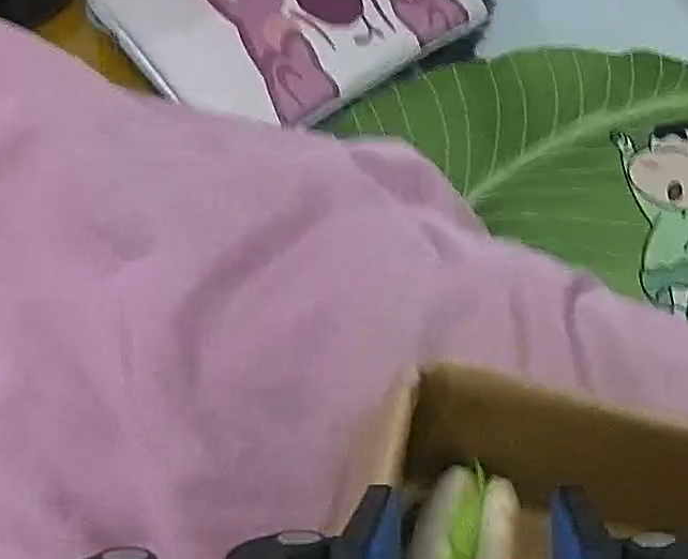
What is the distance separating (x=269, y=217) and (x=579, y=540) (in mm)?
209

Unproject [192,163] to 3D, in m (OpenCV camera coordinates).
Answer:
(-0.060, -0.045, 0.308)

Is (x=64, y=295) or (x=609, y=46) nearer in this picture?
(x=64, y=295)

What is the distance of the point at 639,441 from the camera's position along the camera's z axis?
187mm

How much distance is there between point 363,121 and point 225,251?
629 mm

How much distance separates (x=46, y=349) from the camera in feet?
0.893

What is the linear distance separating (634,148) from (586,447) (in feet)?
2.708

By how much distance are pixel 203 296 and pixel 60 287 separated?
0.055 m

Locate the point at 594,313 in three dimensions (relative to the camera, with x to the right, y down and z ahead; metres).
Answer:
(0.097, 0.013, 0.301)

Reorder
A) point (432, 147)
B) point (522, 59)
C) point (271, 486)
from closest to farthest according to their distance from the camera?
point (271, 486)
point (432, 147)
point (522, 59)

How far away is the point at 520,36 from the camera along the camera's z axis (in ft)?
3.296

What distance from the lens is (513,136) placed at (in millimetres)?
921

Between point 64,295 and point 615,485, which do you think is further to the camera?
point 64,295

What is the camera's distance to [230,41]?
81.3cm

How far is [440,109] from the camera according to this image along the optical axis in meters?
0.918

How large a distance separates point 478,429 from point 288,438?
0.282 feet

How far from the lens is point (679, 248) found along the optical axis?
87.5 centimetres

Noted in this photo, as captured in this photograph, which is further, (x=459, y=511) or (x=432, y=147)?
(x=432, y=147)

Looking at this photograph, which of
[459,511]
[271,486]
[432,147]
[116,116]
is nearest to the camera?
[459,511]

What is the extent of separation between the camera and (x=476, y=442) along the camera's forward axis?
0.205m

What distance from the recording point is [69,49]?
0.864 meters

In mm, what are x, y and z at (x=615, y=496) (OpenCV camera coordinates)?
(76, 62, 210)

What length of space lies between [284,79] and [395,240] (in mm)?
553
